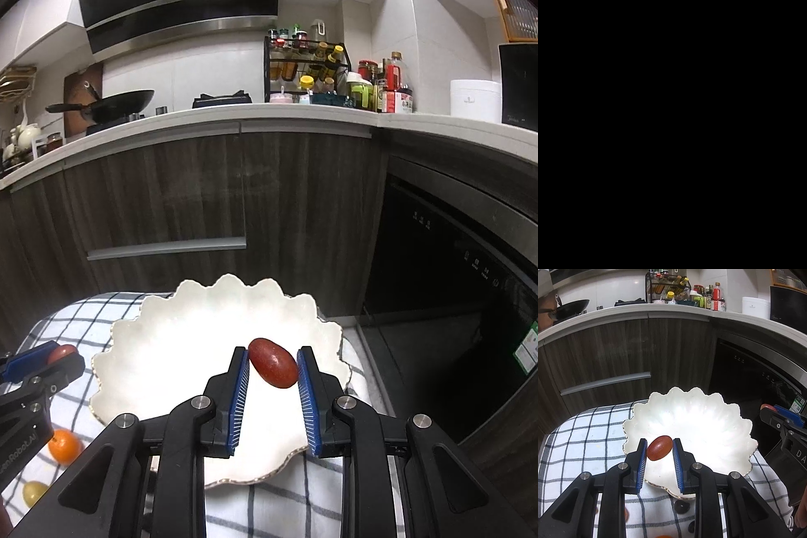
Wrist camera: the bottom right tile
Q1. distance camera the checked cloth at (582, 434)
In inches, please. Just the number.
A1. 10.9

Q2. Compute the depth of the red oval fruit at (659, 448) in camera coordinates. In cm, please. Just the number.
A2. 10.8

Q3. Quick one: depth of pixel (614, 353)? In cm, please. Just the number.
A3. 57.6

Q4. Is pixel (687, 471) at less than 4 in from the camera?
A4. yes

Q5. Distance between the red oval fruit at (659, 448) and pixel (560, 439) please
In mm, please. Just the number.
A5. 344

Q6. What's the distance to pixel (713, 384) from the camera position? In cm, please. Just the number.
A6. 82.7

